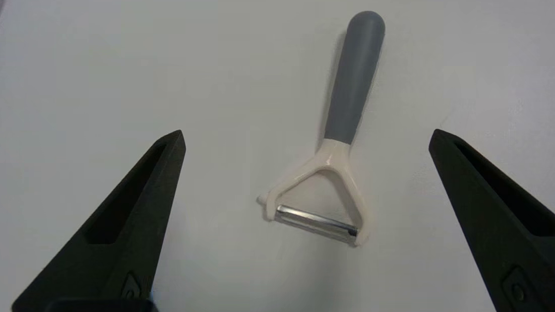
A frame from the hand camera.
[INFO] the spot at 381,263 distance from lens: 202 millimeters.
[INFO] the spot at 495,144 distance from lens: 199 millimeters.
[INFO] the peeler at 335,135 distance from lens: 201 millimeters.
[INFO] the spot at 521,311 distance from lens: 75 millimeters.
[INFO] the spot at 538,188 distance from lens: 191 millimeters.
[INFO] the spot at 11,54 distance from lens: 278 millimeters.
